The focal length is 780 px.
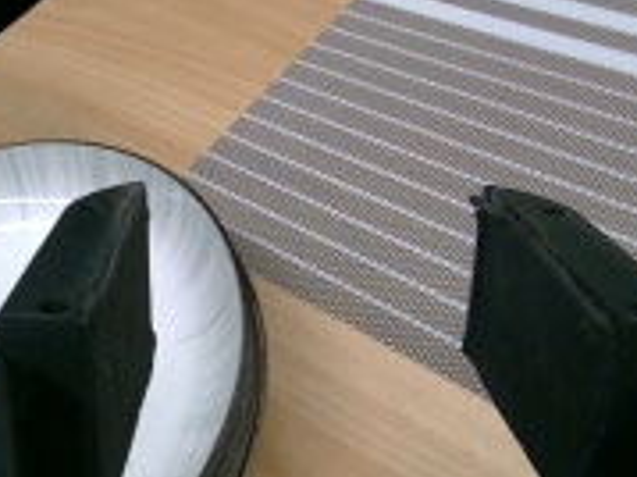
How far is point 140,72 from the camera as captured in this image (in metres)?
0.365

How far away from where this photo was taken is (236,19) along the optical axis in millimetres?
378

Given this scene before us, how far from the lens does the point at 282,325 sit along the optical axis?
26.9 centimetres

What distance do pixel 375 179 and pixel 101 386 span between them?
0.233 metres

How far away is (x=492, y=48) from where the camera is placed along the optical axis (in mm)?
336

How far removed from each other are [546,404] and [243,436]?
131mm

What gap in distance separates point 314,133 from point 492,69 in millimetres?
79

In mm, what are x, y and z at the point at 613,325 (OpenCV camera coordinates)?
(28, 8, 76)

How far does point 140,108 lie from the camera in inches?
13.78

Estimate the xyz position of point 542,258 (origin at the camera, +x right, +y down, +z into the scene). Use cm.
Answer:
(2.5, 0.2, 8.9)

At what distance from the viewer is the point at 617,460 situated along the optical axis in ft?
0.262

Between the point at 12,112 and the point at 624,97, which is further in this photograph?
the point at 12,112

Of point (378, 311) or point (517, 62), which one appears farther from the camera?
point (517, 62)

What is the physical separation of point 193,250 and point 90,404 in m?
0.173

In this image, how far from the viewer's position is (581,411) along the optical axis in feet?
0.265

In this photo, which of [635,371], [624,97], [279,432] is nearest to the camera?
[635,371]

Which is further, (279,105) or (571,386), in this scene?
(279,105)

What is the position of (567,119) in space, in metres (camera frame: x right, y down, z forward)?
(0.095, -0.046, 0.306)

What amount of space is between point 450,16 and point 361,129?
77mm

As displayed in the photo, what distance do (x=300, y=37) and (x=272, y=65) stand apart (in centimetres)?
2.1

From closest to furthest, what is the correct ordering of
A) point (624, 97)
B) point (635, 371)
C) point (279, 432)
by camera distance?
point (635, 371) → point (279, 432) → point (624, 97)

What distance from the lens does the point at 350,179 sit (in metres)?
0.304

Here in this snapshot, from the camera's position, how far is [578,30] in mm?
334
